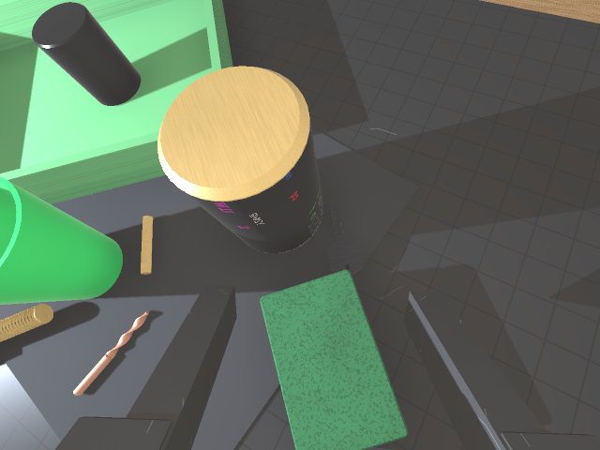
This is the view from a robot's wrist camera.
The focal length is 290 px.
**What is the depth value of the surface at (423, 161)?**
23.3 centimeters

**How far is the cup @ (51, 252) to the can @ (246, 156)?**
14.0 centimeters

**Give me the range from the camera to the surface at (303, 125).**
12.8 centimeters

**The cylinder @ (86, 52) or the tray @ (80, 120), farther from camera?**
the tray

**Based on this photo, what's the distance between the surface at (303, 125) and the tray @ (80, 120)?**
28.5 centimeters

